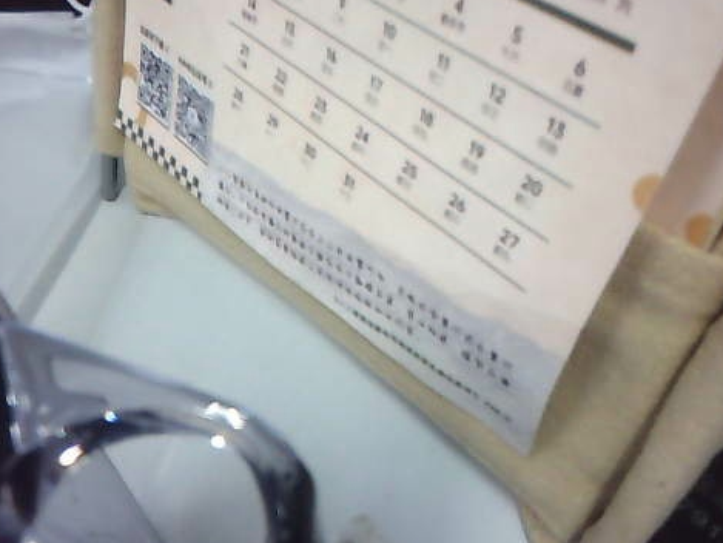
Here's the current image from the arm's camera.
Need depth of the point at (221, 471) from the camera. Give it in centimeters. 17.2
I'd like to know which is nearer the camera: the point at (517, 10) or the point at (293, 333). point at (517, 10)
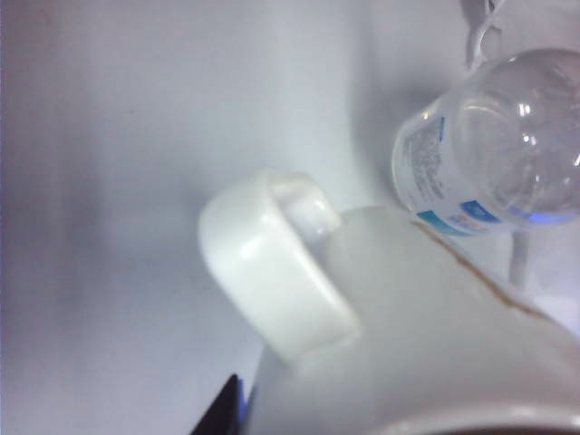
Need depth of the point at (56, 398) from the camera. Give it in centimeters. 20.4
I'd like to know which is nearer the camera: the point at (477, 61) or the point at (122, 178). point at (122, 178)
